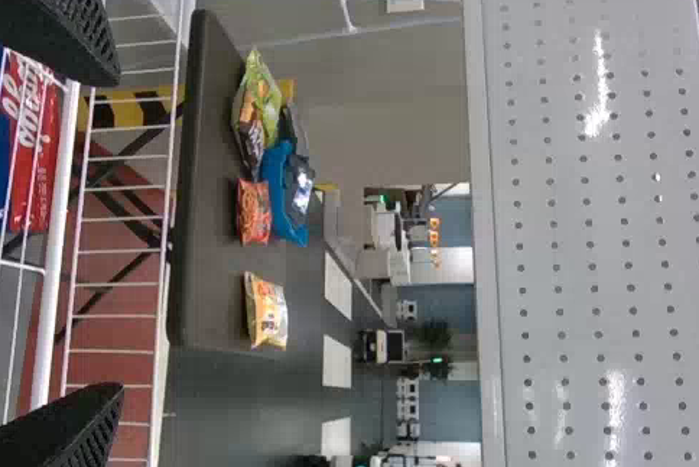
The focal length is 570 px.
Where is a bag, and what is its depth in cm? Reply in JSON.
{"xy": [267, 314], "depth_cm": 148.2}
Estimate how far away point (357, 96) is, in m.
1.778
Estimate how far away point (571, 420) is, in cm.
36.4
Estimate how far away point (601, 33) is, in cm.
43.4
